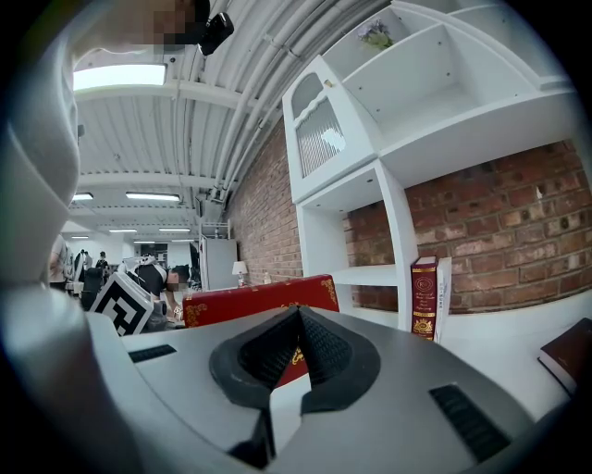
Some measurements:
For the spot at pixel (191, 246) and the red book seen at (245, 302), which is farther from the camera? Use a full sentence. Answer: Of the spot at pixel (191, 246) and the red book seen at (245, 302), the one farther from the camera is the spot at pixel (191, 246).
Tell me if the spot at pixel (305, 216) is farther away than the spot at pixel (328, 304). Answer: yes
From the camera, how far is the spot at pixel (314, 257) in inches? Use a full sentence. Answer: The spot at pixel (314, 257) appears at a camera distance of 17.6 inches.
